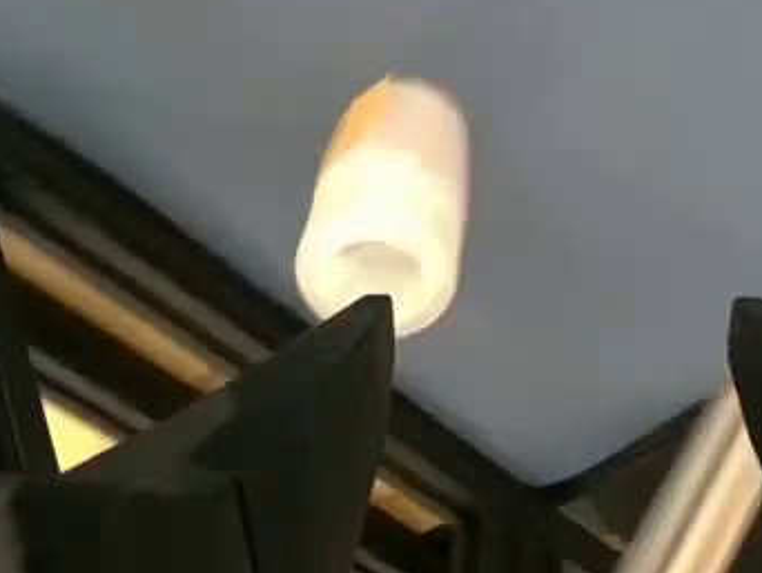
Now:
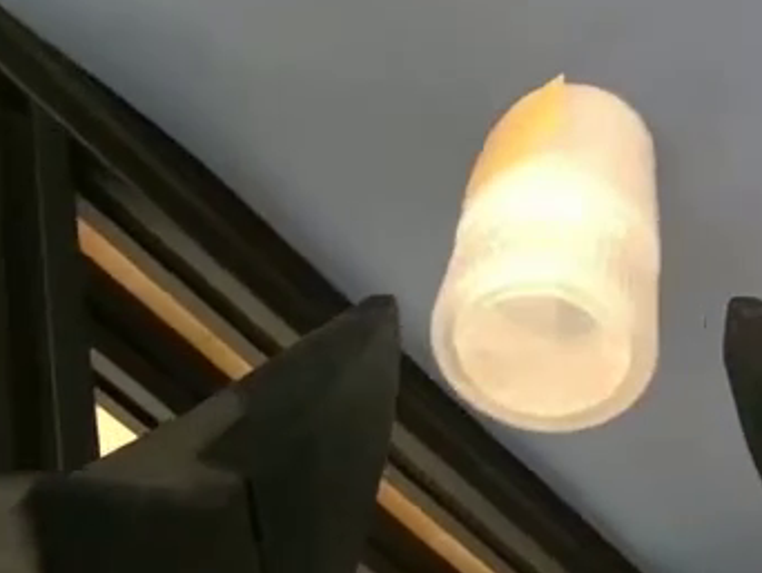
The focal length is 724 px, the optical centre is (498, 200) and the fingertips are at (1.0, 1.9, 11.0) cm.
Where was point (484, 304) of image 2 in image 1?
[334, 251]
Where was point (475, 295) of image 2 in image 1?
[327, 245]
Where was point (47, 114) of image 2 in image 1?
out of view
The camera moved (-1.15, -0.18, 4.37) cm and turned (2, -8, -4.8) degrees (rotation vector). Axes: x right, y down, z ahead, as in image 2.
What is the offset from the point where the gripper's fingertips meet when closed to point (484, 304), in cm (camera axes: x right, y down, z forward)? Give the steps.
In image 1: (334, 251)
Lens distortion: small
Without the rotation = (334, 251) rotated by (-2, 8, 4.8) degrees = (433, 266)
Parallax in x = 433 − 484 = -51 px
Pixels from centre = 433 − 498 = -65 px
Depth = (focal length × move right − pixels from centre × move ahead) ÷ parallax = (724 × (-1.15) − (-65) × 4.37) ÷ (-51) = (-832.6 − (-284.05)) ÷ (-51) = -548.55 ÷ (-51) = 10.8 cm
Right of the camera = (x − centre x) × depth ÷ focal length = (484 − 498) × 10.8 ÷ 724 = -0.2 cm
Down from the camera = (y − centre y) × depth ÷ focal length = (304 − 200) × 10.8 ÷ 724 = 1.6 cm
From the fingertips = (right, down, depth) − fingertips = (-0.2, 1.6, 10.8) − (1.0, 1.9, 11.0) = (-1.2, -0.3, -0.2) cm
Between the fingers? yes
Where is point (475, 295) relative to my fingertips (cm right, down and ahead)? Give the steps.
In image 1: (327, 245)
Lens distortion: small
Without the rotation = (327, 245) rotated by (-2, 8, 4.8) degrees = (426, 259)
Parallax in x = 426 − 475 = -49 px
Pixels from centre = 426 − 498 = -72 px
Depth = (focal length × move right − pixels from centre × move ahead) ÷ parallax = (724 × (-1.15) − (-72) × 4.37) ÷ (-49) = (-832.6 − (-314.64)) ÷ (-49) = -517.96 ÷ (-49) = 10.6 cm
Right of the camera = (x − centre x) × depth ÷ focal length = (475 − 498) × 10.6 ÷ 724 = -0.3 cm
Down from the camera = (y − centre y) × depth ÷ focal length = (295 − 200) × 10.6 ÷ 724 = 1.4 cm
From the fingertips = (right, down, depth) − fingertips = (-0.3, 1.4, 10.6) − (1.0, 1.9, 11.0) = (-1.3, -0.5, -0.4) cm
Between the fingers? yes
